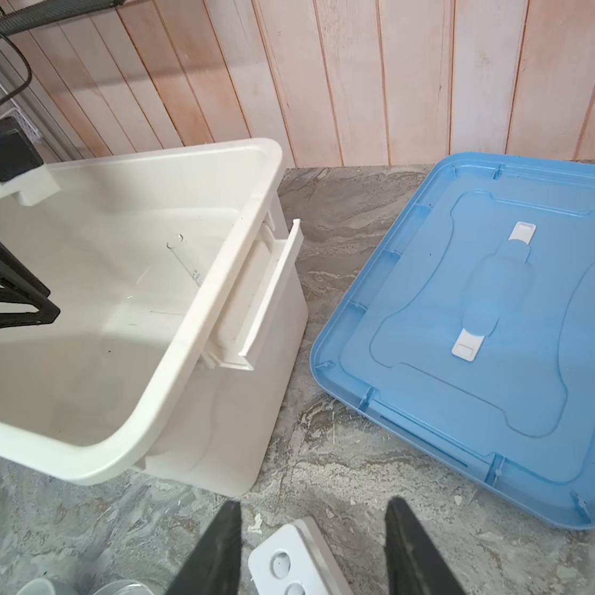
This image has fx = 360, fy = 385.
Input: Where should a highlight box go to cover the blue lid, left or right?
Output: right
Input: Annotating this image, I draw a line starting at the blue lid and ending at the gripper. Does it head right or left?
Output: left
Input: If you were moving the white bin at [79, 374] instead, would you move it left or right, as the camera sees it, to put it dead centre?
Output: right
